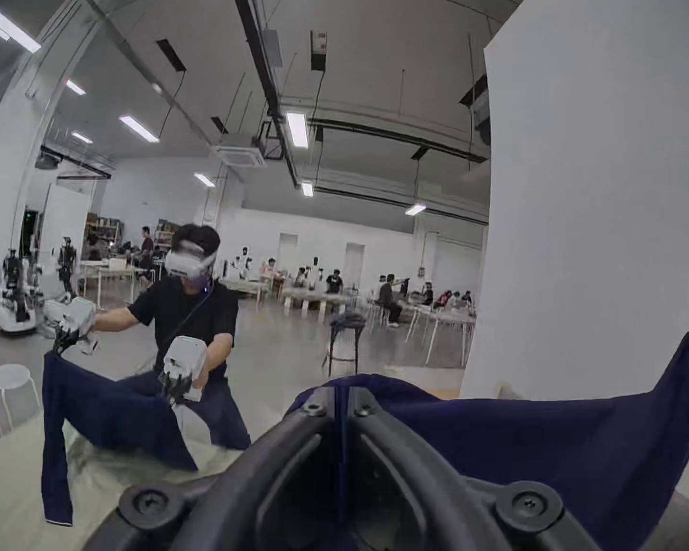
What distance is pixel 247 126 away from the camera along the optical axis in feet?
23.63

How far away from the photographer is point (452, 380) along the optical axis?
10.891ft

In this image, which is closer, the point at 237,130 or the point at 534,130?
the point at 534,130

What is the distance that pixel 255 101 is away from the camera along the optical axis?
5.89m

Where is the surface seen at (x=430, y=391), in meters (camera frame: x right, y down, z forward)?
(1.000, 1.346, 2.872)

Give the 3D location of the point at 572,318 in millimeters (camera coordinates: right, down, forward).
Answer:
(852, 157, 769)

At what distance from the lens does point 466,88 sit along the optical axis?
434.2 centimetres

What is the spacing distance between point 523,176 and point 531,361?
36.01 inches

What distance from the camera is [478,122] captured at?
9.307ft

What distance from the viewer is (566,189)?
2.768 feet

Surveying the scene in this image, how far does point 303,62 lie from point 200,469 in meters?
6.31

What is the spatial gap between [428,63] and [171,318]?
565.9cm

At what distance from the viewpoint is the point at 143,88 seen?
15.093 ft

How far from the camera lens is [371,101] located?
5505 mm

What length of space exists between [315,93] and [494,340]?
641.3 cm

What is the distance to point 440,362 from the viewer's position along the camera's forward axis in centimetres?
417.3

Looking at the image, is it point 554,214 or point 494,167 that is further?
point 494,167

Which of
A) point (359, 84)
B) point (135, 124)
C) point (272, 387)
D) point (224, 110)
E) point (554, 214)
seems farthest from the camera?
point (224, 110)

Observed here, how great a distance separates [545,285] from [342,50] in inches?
211.07

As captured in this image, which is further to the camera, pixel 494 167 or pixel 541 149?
pixel 494 167

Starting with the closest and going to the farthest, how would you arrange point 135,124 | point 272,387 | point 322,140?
1. point 272,387
2. point 135,124
3. point 322,140

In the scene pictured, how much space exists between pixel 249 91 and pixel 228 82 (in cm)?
58.4

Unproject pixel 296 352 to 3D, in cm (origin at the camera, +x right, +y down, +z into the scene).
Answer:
(-69.9, 112.4, 383.2)
